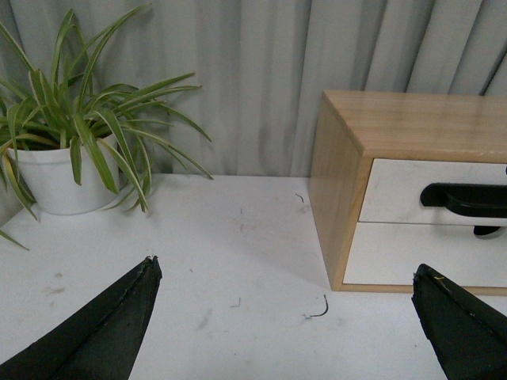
**Which direction, right or left, would you tug the handle to get it farther from the middle of the image?**
right

**If the handle switched sides relative to the gripper, would it end up on the camera's left?**
yes

